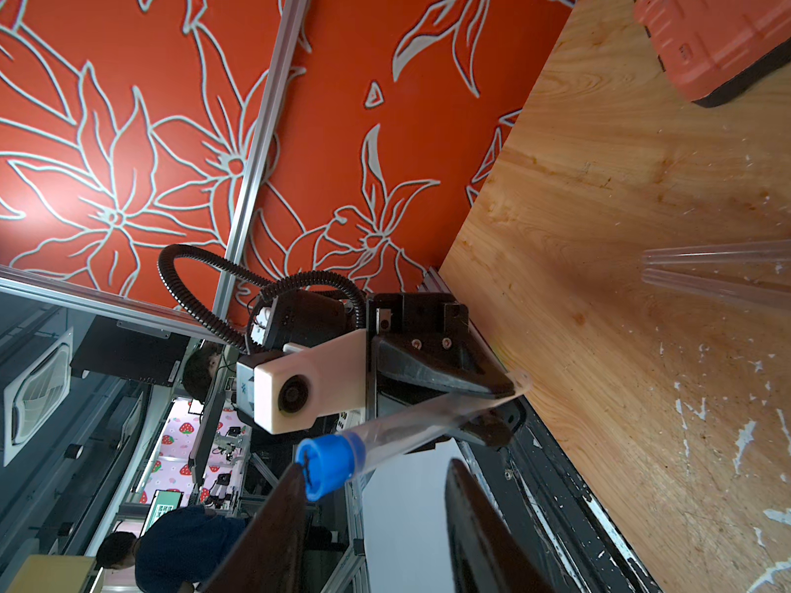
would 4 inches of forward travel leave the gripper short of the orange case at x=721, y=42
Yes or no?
yes
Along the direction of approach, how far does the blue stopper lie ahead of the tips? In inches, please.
0.3 inches
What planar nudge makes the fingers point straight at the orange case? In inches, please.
11.3 inches to the right; 5.4 inches up
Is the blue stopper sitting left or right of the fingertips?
left
